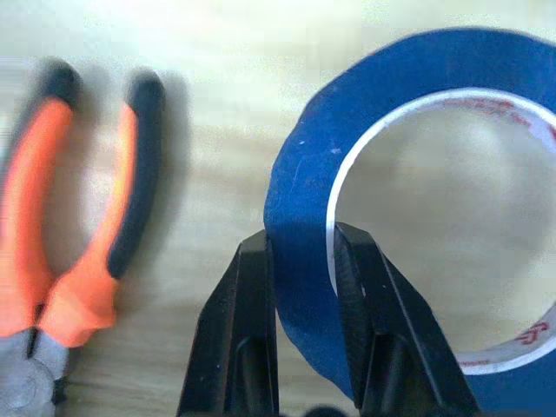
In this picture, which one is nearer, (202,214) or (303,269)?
(303,269)

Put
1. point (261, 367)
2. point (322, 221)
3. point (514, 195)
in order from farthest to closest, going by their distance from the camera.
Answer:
point (514, 195) > point (322, 221) > point (261, 367)

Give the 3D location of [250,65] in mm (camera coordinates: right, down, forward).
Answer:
(-9, -60, 143)

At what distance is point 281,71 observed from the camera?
14.3 centimetres

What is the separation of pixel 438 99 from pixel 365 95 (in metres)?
0.022

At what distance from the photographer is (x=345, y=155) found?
95 mm

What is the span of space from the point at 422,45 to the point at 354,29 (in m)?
0.056

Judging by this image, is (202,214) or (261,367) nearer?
(261,367)

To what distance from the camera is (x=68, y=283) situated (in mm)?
110

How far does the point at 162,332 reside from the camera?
0.130 meters

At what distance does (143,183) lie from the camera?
0.120m

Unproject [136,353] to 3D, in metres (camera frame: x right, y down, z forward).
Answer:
(-0.051, 0.054, 0.128)

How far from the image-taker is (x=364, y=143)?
9.6 centimetres

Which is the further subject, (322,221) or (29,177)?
(29,177)

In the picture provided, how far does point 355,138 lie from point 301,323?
2.11 inches

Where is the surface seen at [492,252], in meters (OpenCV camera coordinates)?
(0.087, 0.017, 0.135)

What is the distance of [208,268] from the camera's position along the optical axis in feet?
0.438

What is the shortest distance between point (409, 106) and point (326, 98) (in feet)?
0.078

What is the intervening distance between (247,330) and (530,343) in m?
0.092

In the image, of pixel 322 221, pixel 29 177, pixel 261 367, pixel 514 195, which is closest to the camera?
pixel 261 367

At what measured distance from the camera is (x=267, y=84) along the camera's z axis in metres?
0.143

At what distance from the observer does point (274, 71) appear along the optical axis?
0.143m

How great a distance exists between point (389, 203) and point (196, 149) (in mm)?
79
